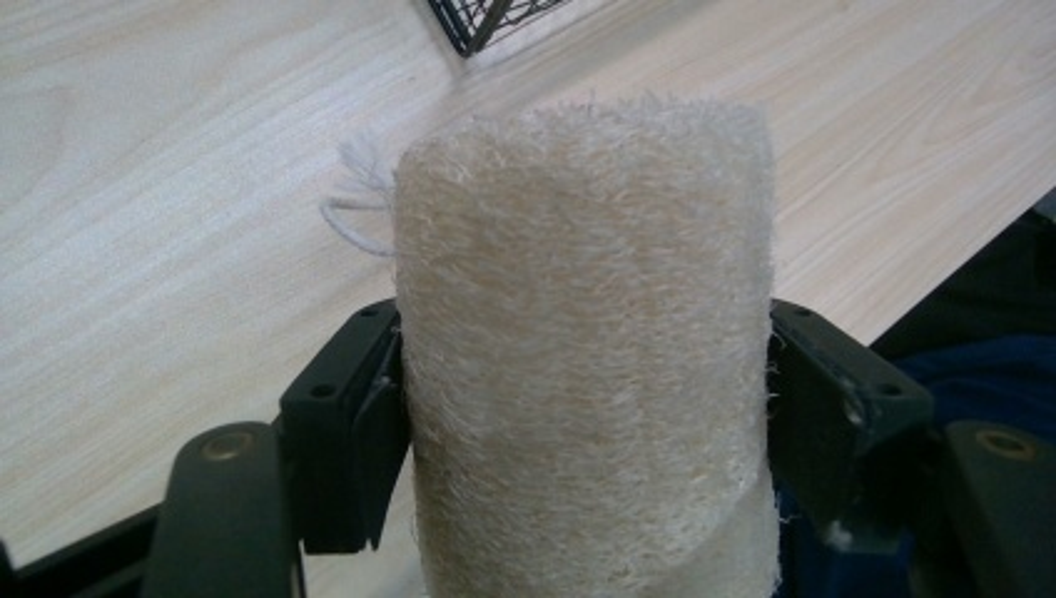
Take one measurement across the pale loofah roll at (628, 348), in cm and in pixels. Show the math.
Physical size ≈ 5.1 cm
Opposite edges: (404, 352), (765, 347)
Apparent size = √((765 − 404)² + (352 − 347)²) = 361 px
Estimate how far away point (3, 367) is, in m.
0.161
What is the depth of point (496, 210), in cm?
6.4
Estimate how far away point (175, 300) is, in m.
0.174
